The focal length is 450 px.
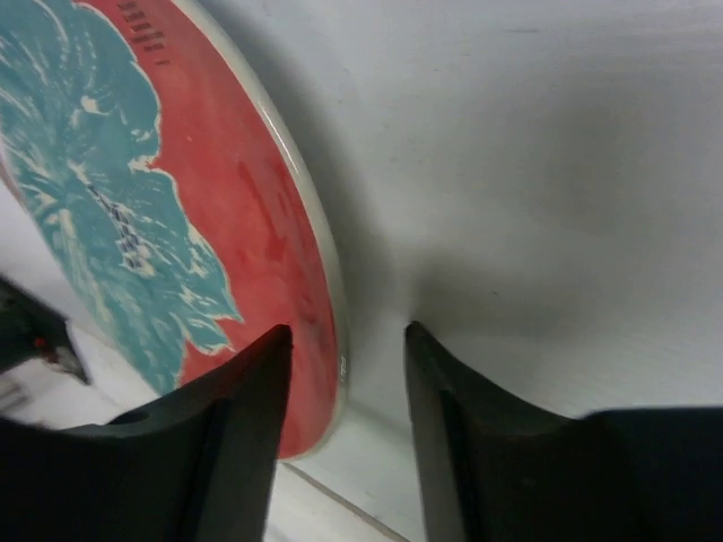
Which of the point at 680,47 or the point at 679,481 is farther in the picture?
the point at 680,47

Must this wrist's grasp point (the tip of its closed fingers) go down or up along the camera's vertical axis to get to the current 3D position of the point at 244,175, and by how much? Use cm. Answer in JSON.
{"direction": "up", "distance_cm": 5.0}

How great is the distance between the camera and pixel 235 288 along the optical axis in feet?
0.580

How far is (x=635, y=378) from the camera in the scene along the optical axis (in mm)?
109

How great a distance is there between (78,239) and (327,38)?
0.199 meters

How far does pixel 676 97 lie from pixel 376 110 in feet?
0.217

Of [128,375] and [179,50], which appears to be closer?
[179,50]

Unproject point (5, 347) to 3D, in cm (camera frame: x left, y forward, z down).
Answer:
(34.2, 42.1, 7.0)

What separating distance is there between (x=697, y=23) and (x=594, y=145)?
2.4 cm

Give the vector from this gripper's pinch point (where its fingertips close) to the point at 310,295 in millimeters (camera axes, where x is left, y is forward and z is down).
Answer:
(11, -12, -13)

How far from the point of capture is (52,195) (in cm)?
23.0

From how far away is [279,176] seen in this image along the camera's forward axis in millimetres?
124

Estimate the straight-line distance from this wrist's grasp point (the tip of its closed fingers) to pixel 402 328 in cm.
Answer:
1.8

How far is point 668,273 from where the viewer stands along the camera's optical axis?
0.094 metres

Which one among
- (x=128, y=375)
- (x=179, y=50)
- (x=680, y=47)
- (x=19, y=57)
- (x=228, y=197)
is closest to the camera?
(x=680, y=47)

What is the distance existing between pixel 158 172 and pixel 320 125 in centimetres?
8.0

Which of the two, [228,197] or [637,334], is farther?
[228,197]

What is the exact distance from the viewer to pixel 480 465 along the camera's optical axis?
0.056 m

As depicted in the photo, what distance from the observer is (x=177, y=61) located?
0.131m

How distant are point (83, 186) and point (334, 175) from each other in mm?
151

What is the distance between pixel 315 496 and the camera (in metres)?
0.254

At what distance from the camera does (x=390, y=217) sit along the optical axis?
131 millimetres

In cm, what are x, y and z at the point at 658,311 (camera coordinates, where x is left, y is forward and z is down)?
(-6.6, 9.9, 0.8)

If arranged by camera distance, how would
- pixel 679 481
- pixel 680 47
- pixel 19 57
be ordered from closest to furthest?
pixel 679 481 < pixel 680 47 < pixel 19 57

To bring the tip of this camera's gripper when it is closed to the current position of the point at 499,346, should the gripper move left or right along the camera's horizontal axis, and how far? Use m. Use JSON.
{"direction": "right", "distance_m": 0.045}

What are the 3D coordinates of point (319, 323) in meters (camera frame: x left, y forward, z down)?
(0.014, 0.138, 0.015)
